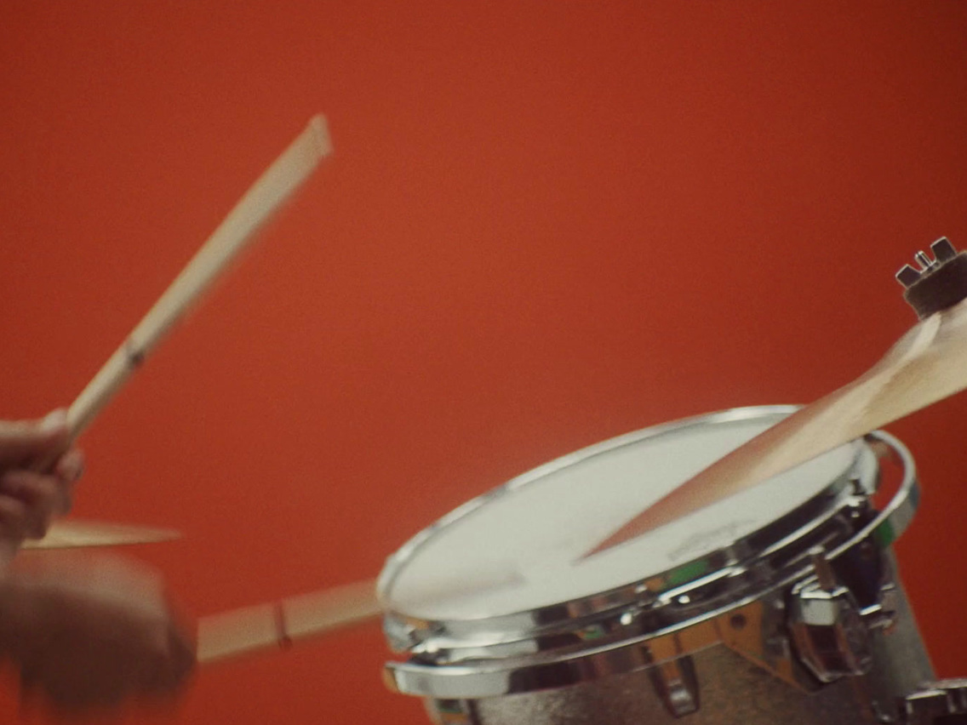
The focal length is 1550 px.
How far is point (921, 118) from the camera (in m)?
1.385
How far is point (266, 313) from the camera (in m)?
1.589
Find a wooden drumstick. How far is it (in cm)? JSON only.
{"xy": [326, 613], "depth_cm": 89.0}
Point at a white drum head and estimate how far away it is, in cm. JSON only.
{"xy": [590, 508], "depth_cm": 103.0}
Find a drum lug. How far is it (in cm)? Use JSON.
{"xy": [828, 625], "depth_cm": 82.0}
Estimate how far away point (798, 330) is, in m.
1.440
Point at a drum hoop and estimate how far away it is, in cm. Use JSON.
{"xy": [642, 647], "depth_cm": 84.1}
